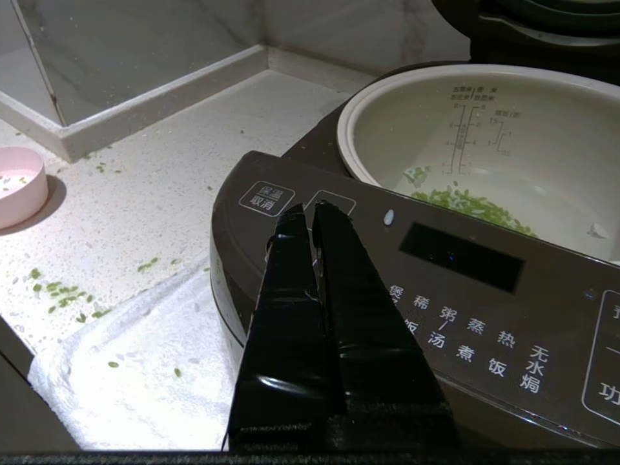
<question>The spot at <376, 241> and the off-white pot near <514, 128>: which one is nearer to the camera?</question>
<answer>spot at <376, 241></answer>
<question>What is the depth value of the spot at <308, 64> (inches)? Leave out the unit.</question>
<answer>28.7</answer>
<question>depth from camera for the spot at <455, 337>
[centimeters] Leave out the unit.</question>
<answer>13.2</answer>
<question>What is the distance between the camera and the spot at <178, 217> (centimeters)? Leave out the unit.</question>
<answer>46.4</answer>
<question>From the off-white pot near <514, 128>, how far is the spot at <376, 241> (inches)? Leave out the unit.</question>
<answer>11.3</answer>
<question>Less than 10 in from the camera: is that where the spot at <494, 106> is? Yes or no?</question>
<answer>no</answer>
